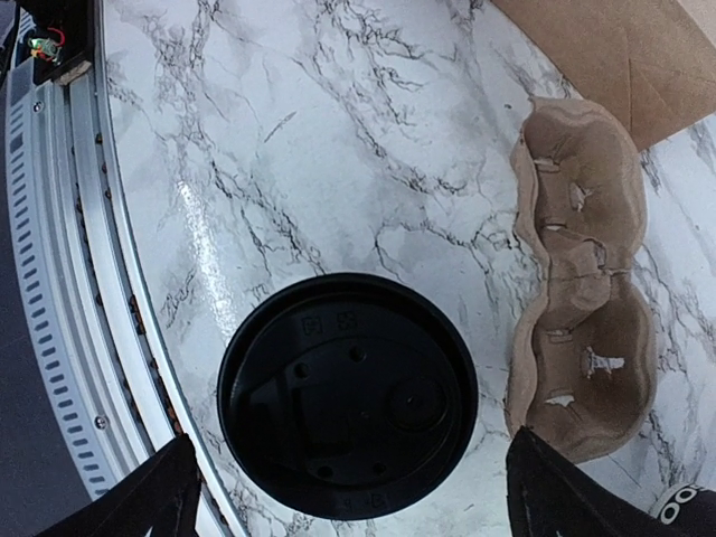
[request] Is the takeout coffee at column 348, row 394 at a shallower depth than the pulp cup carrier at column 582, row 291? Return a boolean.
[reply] True
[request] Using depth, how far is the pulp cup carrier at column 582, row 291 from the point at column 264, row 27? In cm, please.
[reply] 28.1cm
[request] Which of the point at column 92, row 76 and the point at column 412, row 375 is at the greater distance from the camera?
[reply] The point at column 92, row 76
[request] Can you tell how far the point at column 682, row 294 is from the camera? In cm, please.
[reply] 22.9cm
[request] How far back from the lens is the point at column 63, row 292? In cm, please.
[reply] 23.8cm
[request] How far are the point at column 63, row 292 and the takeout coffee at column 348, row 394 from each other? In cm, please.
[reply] 25.2cm
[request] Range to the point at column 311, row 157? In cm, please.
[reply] 24.1cm
